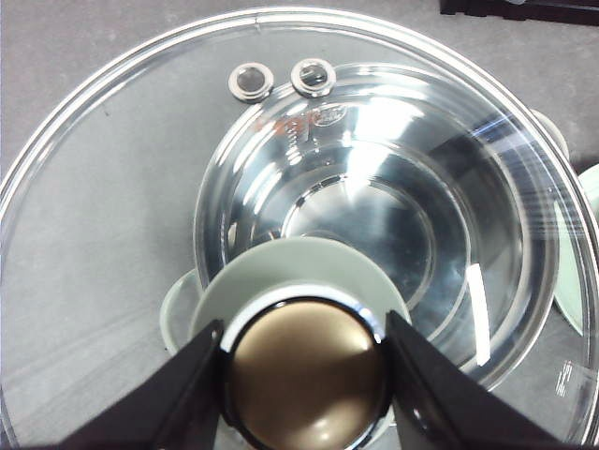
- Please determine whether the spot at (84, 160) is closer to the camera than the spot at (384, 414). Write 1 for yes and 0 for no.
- 0
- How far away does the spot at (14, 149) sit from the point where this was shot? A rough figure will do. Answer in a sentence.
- The range from the camera to the spot at (14, 149) is 0.44 m.
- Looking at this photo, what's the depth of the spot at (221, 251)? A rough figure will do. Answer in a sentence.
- From the viewpoint of this photo, the spot at (221, 251) is 0.29 m away.
